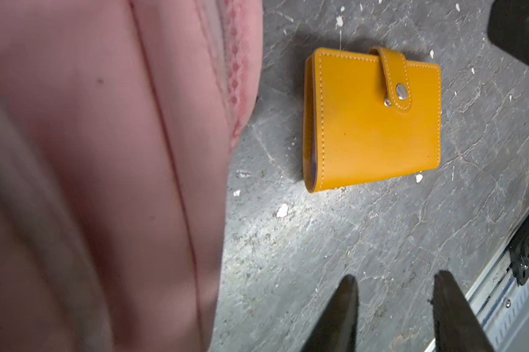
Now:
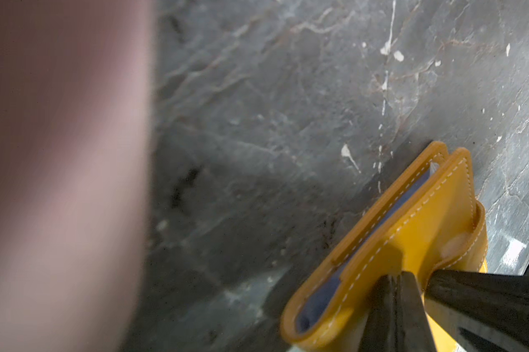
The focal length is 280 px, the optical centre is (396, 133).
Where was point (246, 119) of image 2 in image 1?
[275, 79]
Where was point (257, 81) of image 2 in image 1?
[279, 65]
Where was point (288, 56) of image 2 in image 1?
[290, 55]
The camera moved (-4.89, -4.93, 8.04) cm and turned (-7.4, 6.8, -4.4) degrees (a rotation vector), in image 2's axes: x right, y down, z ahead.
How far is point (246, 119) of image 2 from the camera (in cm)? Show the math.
In image 1: (275, 79)
Lens distortion: small
With the camera's turn undone = (275, 79) rotated by (7.4, -6.8, 4.4) degrees = (234, 24)
Disparity in y = 24 - 119 = -95 px
Pixels from centre = 24 - 133 = -109 px
Depth = (focal length * move down - pixels from centre * move ahead) / disparity = (280 * (-4.93) - (-109) * 8.04) / (-95) = (-1380.4 - (-876.36)) / (-95) = -504.04 / (-95) = 5.3 cm
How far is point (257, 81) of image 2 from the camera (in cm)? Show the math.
In image 1: (279, 65)
Lens distortion: small
With the camera's turn undone = (279, 65) rotated by (7.4, -6.8, 4.4) degrees = (239, 8)
Disparity in y = 8 - 81 = -73 px
Pixels from centre = 8 - 133 = -125 px
Depth = (focal length * move down - pixels from centre * move ahead) / disparity = (280 * (-4.93) - (-125) * 8.04) / (-73) = (-1380.4 - (-1005)) / (-73) = -375.4 / (-73) = 5.1 cm
